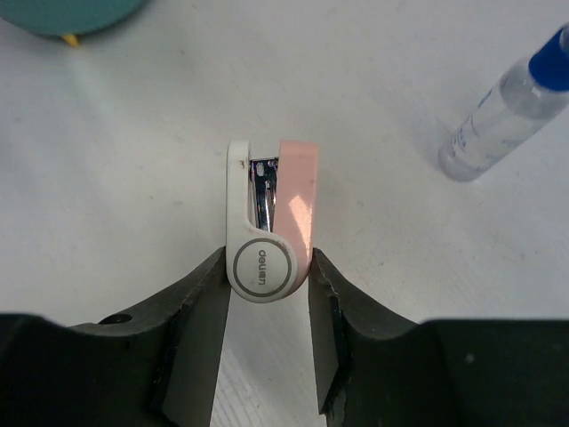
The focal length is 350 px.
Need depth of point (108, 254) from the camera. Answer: Looks like 0.224 m.
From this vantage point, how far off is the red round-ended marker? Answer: There isn't a red round-ended marker in this view.
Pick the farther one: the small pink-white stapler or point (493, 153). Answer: Point (493, 153) lies farther out.
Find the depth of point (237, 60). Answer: Looks like 0.268 m.
